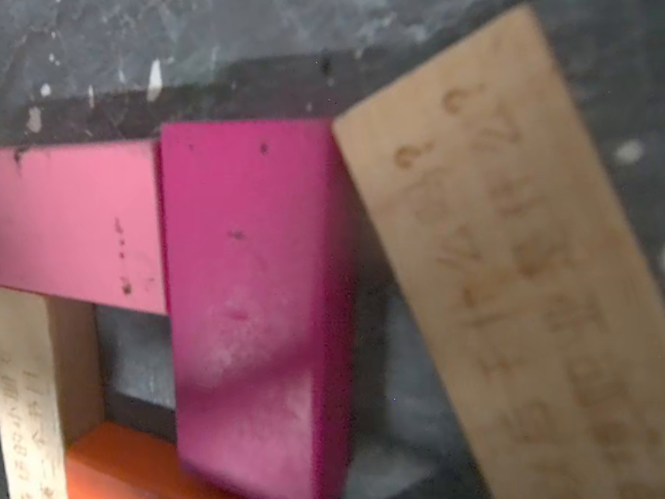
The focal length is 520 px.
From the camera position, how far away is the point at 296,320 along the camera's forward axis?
0.079 metres

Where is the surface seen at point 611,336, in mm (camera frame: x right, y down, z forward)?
(30, 9, 66)

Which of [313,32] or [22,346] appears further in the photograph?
[22,346]

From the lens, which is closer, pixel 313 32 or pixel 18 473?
pixel 313 32

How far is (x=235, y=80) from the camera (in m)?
0.090

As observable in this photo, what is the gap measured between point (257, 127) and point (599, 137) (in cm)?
4.4

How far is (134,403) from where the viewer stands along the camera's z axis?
4.59 inches

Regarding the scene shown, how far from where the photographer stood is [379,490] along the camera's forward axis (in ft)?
0.320

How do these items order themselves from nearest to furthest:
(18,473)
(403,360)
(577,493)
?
(577,493) → (403,360) → (18,473)

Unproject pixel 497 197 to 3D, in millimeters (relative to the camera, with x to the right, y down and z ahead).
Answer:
(18, -6, 67)

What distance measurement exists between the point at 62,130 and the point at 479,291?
0.300ft

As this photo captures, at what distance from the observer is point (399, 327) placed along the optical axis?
0.294 feet

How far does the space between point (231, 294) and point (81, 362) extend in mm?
54

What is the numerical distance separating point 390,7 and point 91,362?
0.307ft

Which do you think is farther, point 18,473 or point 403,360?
point 18,473

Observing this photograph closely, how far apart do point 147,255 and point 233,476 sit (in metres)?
0.040

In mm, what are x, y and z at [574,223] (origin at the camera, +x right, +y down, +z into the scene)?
(25, -3, 64)

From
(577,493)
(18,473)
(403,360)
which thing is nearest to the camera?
(577,493)

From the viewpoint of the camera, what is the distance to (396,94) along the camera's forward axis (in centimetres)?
6.8

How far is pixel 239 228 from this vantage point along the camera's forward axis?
7.9 centimetres

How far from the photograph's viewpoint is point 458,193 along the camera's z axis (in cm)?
6.8

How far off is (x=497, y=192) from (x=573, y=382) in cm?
2.2

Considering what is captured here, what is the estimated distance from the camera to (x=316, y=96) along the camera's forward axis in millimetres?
86
